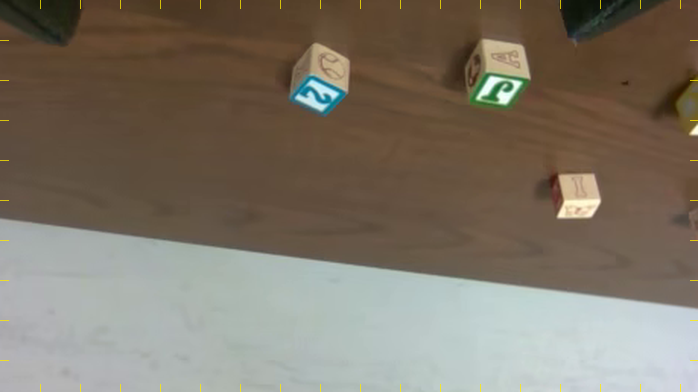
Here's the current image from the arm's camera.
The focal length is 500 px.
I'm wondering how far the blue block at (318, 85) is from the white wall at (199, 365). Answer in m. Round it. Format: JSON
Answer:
{"result_m": 0.40}
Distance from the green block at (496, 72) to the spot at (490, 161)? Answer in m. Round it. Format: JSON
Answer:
{"result_m": 0.14}
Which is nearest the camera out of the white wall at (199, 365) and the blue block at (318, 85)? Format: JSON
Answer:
{"result": "blue block"}
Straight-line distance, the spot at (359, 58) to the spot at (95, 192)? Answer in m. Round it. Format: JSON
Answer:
{"result_m": 0.34}
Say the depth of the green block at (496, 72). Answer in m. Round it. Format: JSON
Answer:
{"result_m": 0.30}
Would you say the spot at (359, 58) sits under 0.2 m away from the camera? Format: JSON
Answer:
{"result": false}
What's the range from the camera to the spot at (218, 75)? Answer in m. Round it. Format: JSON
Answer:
{"result_m": 0.36}
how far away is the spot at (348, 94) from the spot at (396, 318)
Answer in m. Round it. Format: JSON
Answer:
{"result_m": 0.37}
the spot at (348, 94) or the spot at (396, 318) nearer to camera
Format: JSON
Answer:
{"result": "spot at (348, 94)"}
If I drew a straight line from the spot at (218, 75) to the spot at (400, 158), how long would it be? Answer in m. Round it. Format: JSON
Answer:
{"result_m": 0.17}
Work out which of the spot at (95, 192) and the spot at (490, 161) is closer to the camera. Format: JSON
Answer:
{"result": "spot at (490, 161)"}
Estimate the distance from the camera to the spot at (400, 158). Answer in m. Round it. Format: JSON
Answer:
{"result_m": 0.44}
